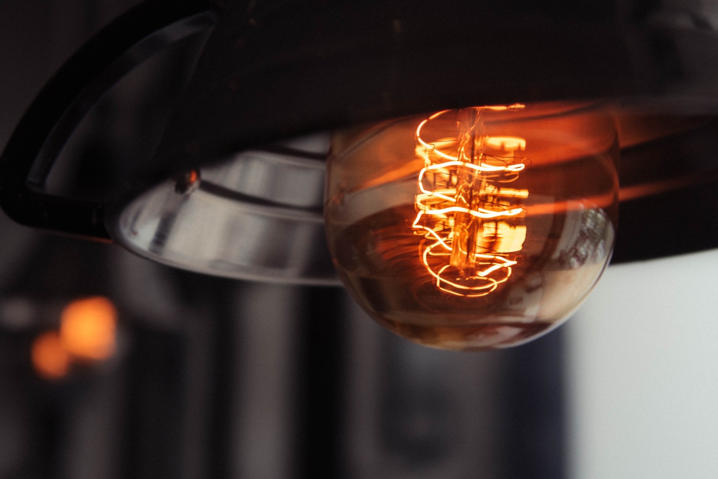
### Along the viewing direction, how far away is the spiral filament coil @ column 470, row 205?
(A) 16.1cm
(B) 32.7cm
(B) 32.7cm

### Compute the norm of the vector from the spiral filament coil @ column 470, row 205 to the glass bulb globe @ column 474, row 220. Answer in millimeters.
5mm

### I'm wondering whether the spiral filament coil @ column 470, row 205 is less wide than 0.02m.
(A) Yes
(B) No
(B) No

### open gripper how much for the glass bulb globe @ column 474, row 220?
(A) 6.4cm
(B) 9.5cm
(B) 9.5cm

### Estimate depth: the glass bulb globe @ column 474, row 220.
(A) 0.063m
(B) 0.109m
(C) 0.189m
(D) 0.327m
(D) 0.327m

